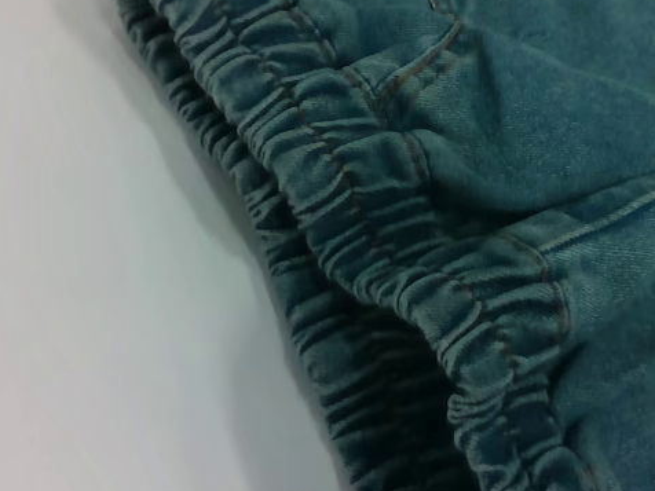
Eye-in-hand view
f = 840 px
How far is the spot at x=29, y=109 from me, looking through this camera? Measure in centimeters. 22.0 cm
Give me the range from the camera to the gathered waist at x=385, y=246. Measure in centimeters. 21.4 cm
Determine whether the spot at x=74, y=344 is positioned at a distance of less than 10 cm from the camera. no
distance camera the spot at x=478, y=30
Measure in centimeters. 26.0 cm
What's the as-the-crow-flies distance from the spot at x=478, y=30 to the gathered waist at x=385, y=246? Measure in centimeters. 8.8 cm
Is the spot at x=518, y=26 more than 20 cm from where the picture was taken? yes
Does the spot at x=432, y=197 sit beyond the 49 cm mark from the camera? no
